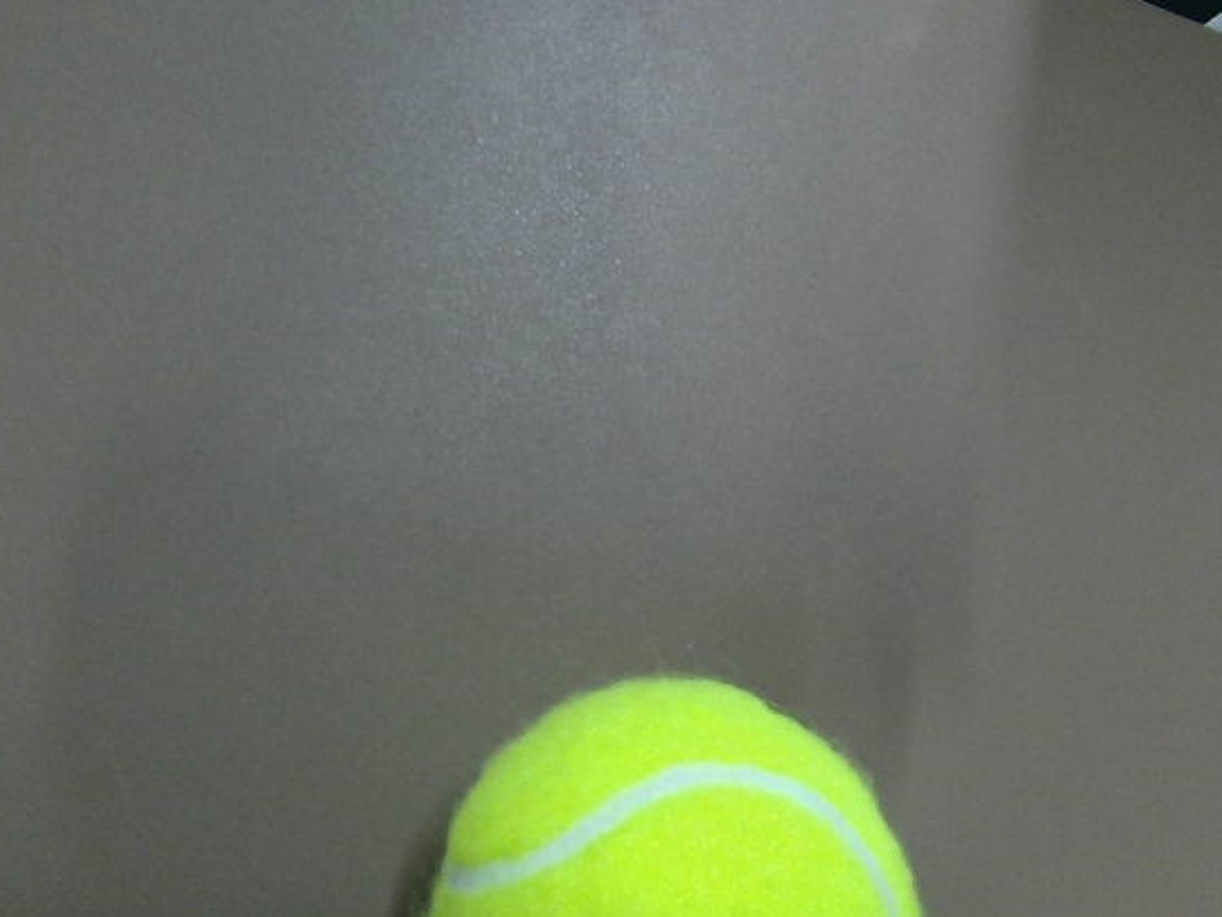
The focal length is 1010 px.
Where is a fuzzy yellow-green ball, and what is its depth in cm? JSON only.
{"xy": [675, 823], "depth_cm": 13.6}
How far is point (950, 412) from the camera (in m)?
0.216
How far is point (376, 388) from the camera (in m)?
0.185
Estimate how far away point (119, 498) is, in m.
0.171
